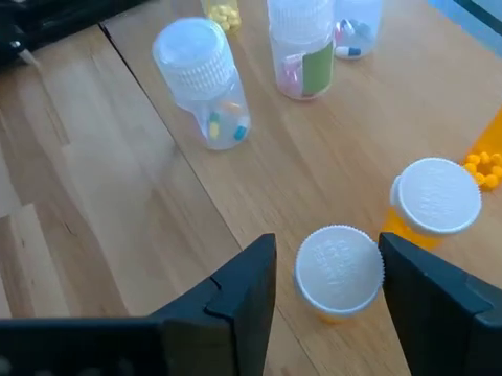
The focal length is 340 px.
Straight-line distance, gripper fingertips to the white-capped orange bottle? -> Roughly 1.5 centimetres.
